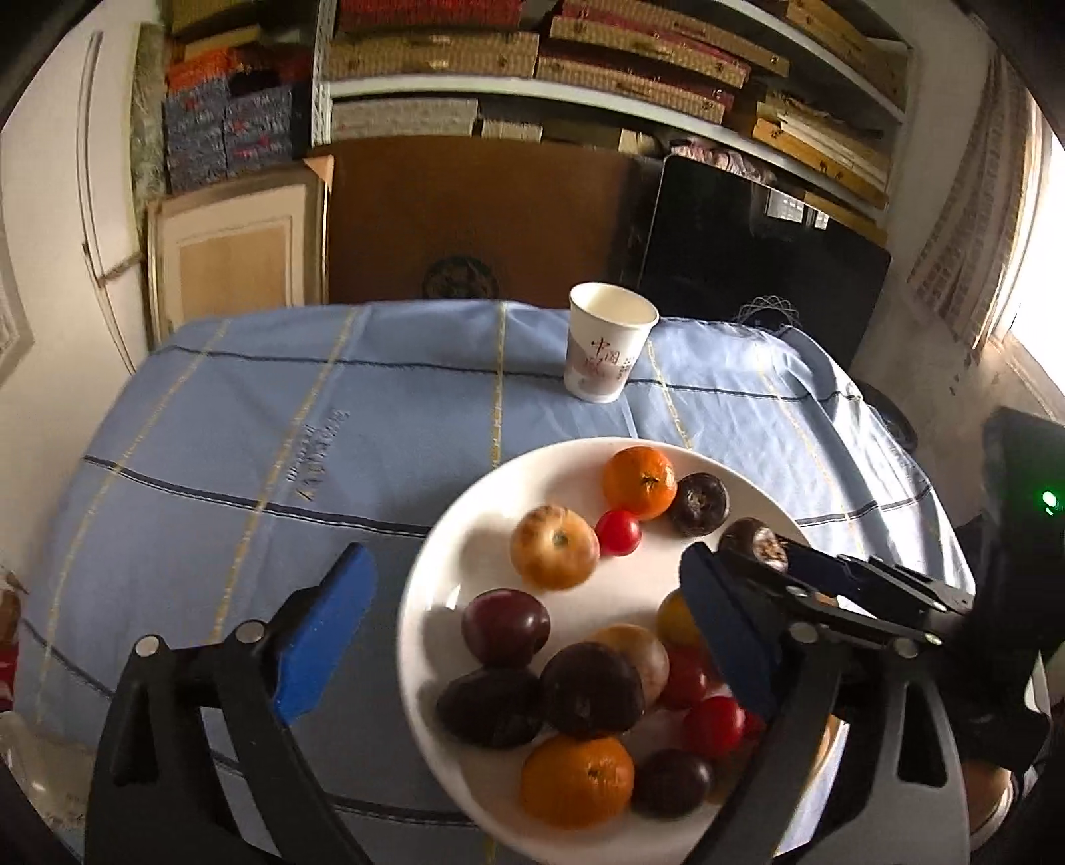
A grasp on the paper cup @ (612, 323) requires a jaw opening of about 59 mm.
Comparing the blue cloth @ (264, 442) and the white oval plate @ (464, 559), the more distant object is the blue cloth.
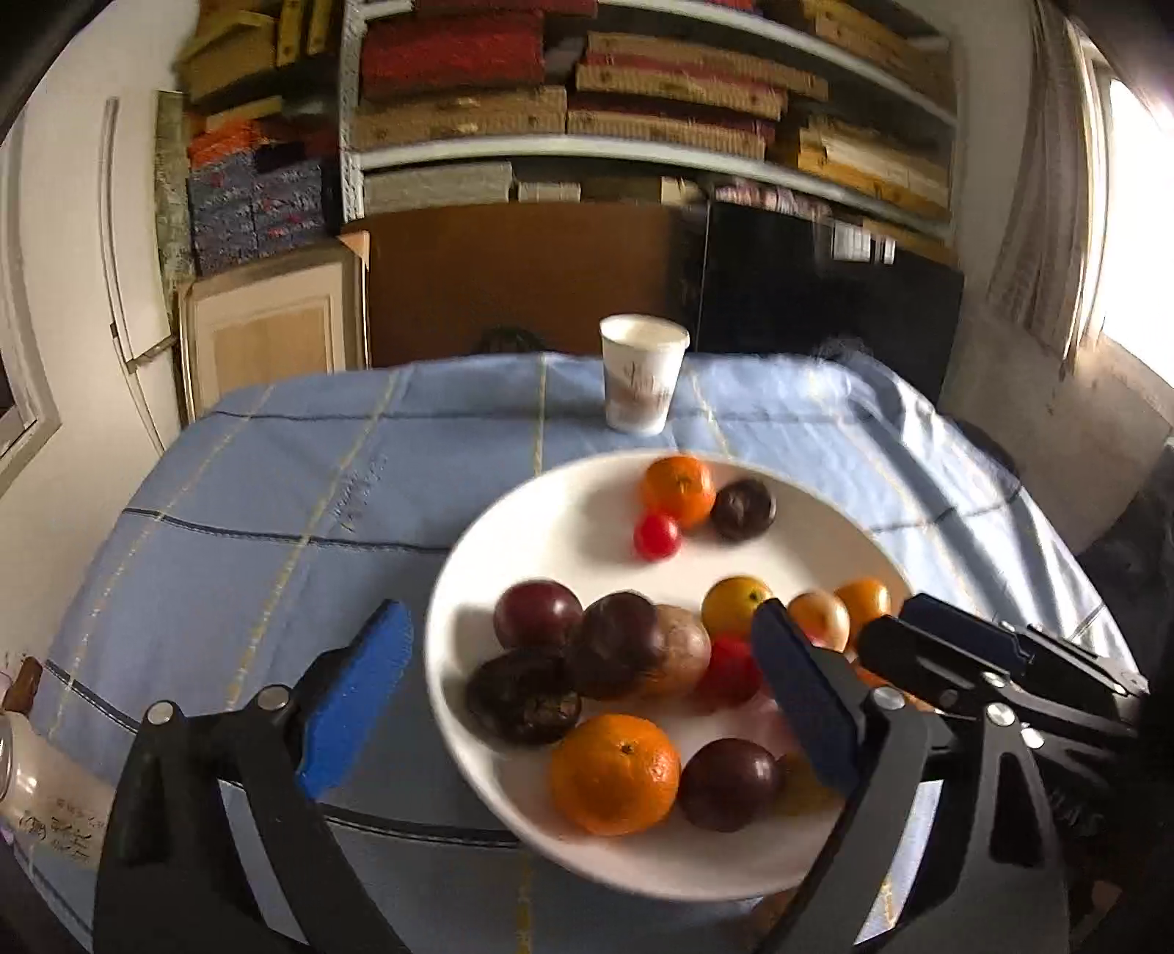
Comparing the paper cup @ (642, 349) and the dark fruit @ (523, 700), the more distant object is the paper cup.
